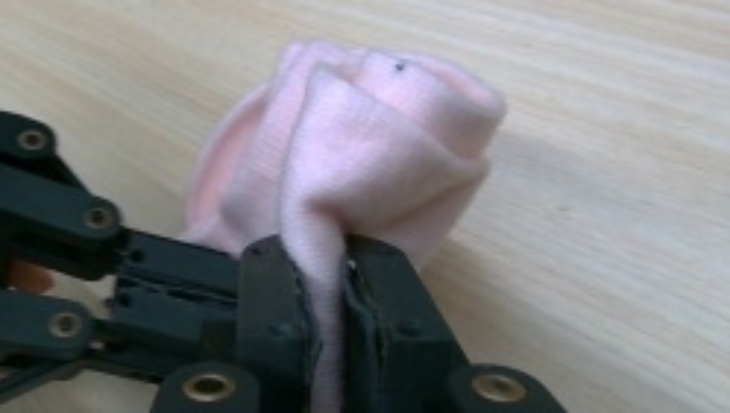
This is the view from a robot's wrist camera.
Which one's nearer, the pale pink sock at [347, 144] or the surface at [661, 212]?
Answer: The pale pink sock at [347, 144], it seems.
Next, the distance between the surface at [511, 250] and the pale pink sock at [347, 144].
Answer: 7.0 centimeters
The surface at [602, 185] — depth?
Answer: Roughly 15.0 centimeters from the viewpoint.
